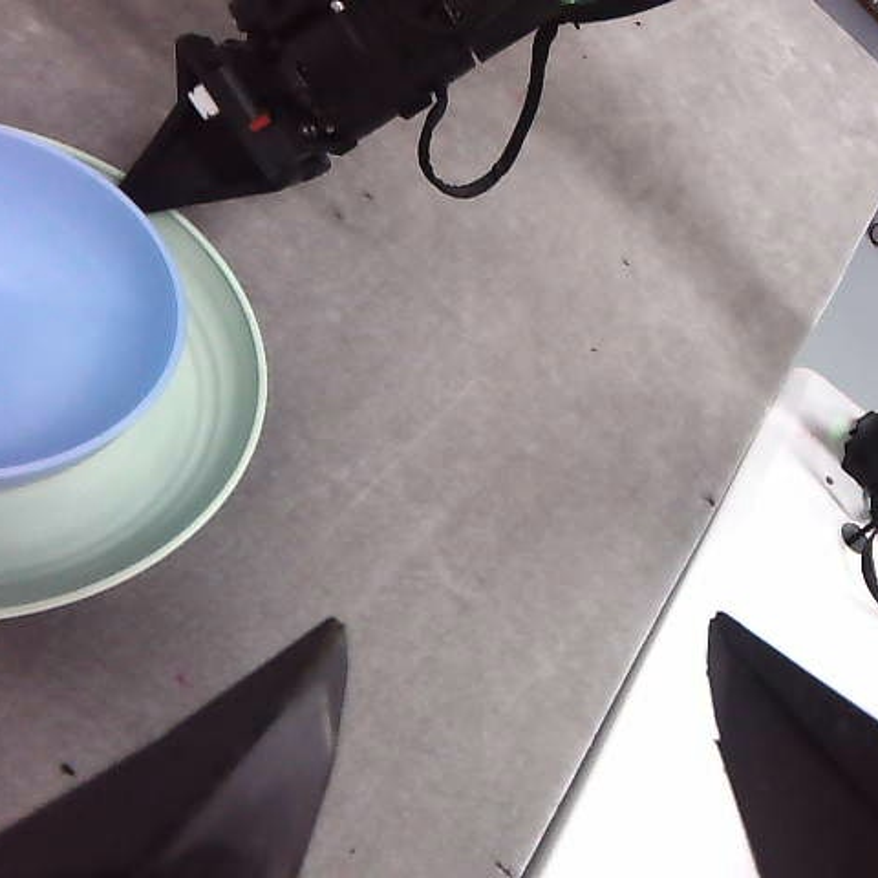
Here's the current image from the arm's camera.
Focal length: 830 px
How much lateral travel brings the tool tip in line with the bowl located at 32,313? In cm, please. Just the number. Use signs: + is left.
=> 18.5
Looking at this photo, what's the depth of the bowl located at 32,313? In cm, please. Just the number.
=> 31.0
